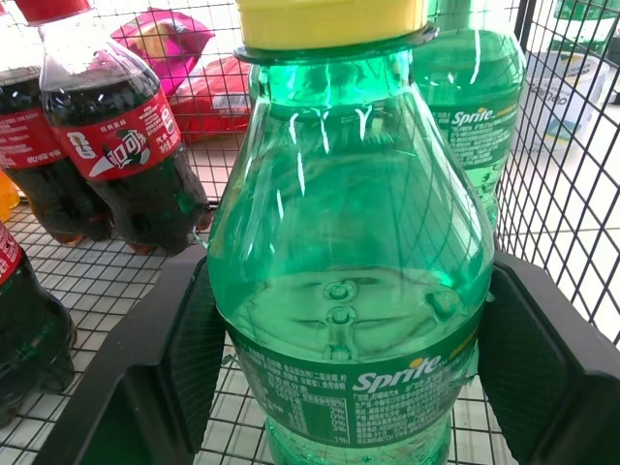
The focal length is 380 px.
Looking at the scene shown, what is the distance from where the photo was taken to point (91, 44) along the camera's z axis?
0.203 meters

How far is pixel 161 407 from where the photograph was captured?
0.201 feet

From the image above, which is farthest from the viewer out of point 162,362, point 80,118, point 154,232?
point 154,232

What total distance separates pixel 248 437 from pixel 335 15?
168mm

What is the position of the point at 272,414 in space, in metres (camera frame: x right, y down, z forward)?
(-0.007, 0.040, 0.084)

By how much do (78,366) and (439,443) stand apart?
20.3cm

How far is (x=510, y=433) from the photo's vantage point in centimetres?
7.2

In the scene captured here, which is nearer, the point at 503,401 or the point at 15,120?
the point at 503,401

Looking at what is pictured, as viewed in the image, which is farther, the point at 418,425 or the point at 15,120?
the point at 15,120

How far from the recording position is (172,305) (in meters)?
0.067

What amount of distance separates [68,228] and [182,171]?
0.325ft

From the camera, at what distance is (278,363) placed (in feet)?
0.225

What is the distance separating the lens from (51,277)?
0.284m

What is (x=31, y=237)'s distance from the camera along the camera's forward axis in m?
0.327

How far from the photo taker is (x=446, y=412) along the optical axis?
83 millimetres

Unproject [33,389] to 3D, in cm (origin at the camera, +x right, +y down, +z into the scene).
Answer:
(-13.5, 7.8, 18.8)

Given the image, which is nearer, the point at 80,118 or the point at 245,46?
the point at 245,46

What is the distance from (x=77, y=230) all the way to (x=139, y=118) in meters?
0.118

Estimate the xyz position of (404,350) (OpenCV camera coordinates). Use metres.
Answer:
(0.017, 0.020, 0.064)

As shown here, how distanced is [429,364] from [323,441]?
0.097ft

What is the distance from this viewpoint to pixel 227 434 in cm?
16.9

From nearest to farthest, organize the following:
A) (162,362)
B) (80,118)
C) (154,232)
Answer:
(162,362) → (80,118) → (154,232)

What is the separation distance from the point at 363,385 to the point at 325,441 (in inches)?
0.85
